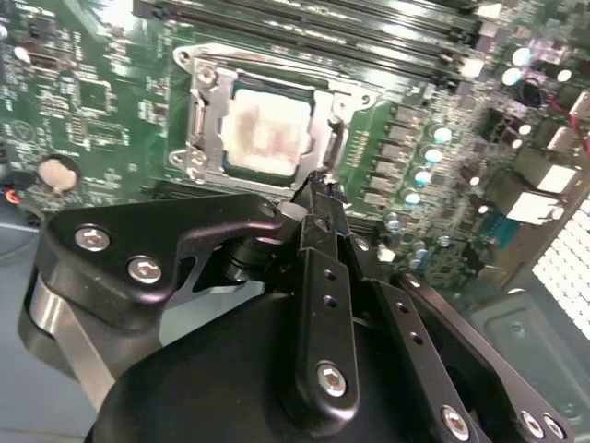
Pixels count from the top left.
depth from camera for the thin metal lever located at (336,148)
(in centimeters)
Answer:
20
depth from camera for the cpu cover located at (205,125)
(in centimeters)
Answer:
19
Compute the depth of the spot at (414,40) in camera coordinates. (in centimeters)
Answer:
17
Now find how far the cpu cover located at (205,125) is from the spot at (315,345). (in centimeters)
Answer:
15
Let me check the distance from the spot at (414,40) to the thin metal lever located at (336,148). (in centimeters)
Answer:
6
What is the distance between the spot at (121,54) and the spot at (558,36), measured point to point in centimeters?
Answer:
21
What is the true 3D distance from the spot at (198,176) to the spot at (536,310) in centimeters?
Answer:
20
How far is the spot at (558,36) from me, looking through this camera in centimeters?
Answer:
17
